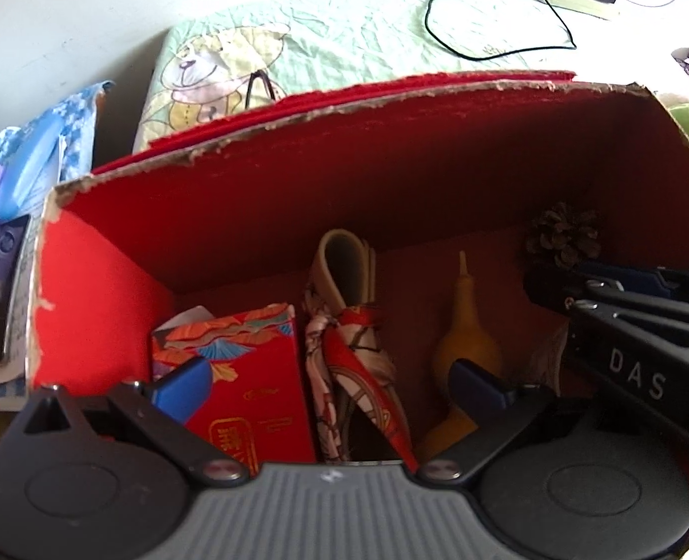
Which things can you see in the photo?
A red box holding a red patterned packet, a rolled strap with a patterned scarf, a yellow gourd and a pine cone, with a black gripper in front.
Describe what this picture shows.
A black gripper is held over an open red box with a few assorted items inside, and a pale green cloth with a cartoon animal print lies behind it.
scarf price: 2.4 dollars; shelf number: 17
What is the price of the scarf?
2.4 dollars
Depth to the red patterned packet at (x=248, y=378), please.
The camera sees the red patterned packet at (x=248, y=378) at a depth of 17.1 cm.
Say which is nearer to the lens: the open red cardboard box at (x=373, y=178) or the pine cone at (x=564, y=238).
When the open red cardboard box at (x=373, y=178) and the pine cone at (x=564, y=238) are compared by distance to the camera, the closer is the open red cardboard box.
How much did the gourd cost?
The photo can't show that.
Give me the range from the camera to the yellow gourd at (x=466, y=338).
The distance from the camera to the yellow gourd at (x=466, y=338) is 18.3 cm.
